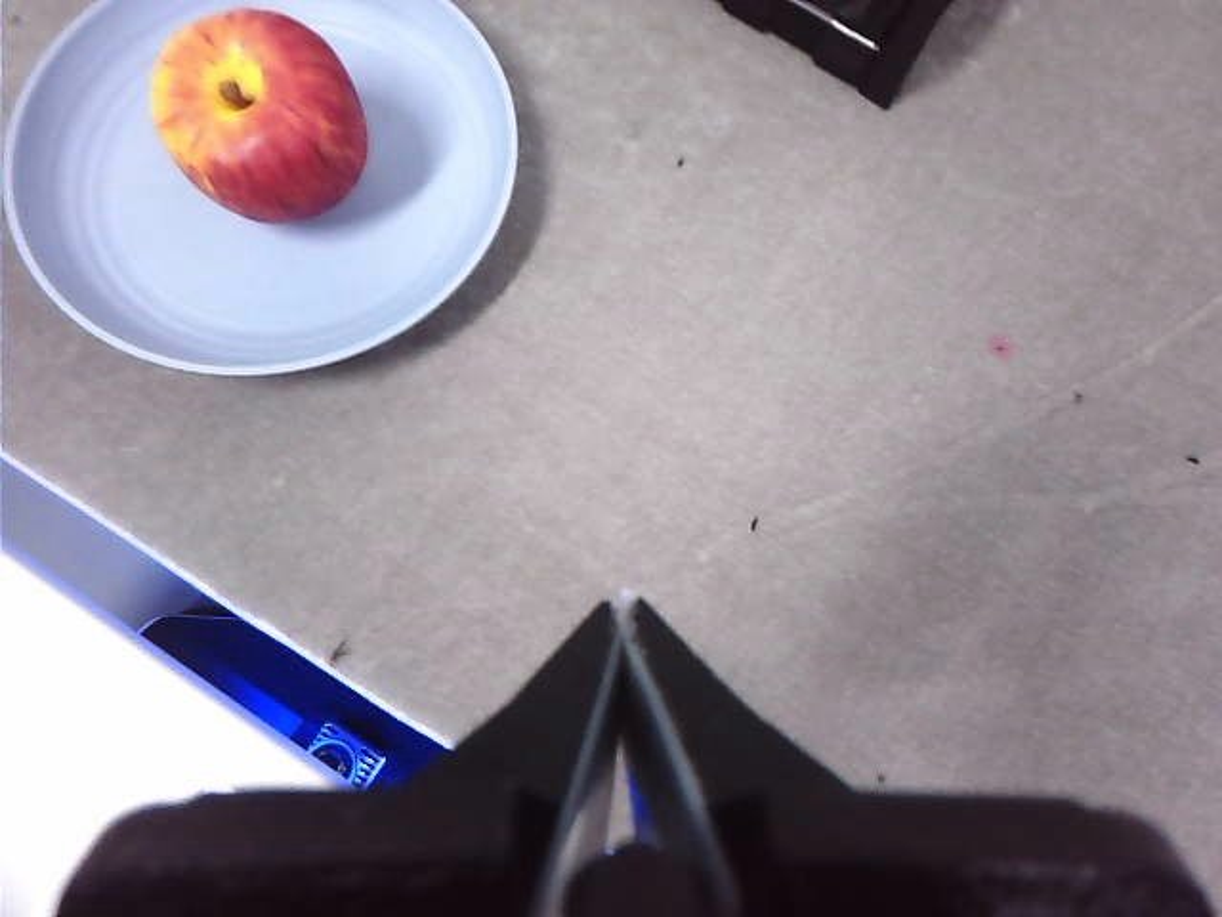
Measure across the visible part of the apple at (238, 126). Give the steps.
Actual size ≈ 6.6 cm
Opposite edges: (172, 157), (348, 77)
Size in pixels = √((348 - 172)² + (157 - 77)²) = 193 px
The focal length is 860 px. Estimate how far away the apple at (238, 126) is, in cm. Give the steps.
Depth = focal length × actual size / size in pixels = 860 × 6.6 / 193 = 29.4 cm
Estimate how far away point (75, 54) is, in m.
0.35
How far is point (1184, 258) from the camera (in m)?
0.38
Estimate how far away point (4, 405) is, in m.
0.33
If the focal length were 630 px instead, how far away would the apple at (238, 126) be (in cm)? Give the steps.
Depth = focal length × actual size / size in pixels = 630 × 6.6 / 193 = 21.5 cm
